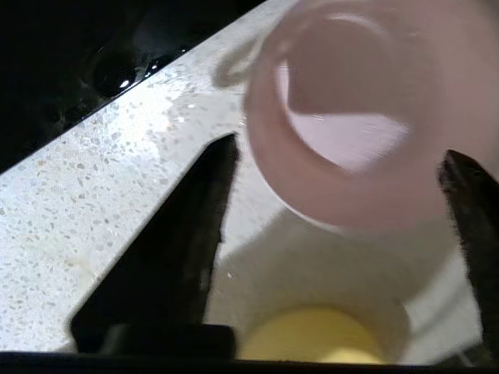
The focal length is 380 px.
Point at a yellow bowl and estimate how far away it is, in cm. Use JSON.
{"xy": [309, 336], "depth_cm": 25.5}
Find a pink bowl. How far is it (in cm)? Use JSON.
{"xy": [380, 94], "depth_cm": 21.3}
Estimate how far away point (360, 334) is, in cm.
26.9
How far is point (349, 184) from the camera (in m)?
0.223
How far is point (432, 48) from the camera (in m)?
0.210
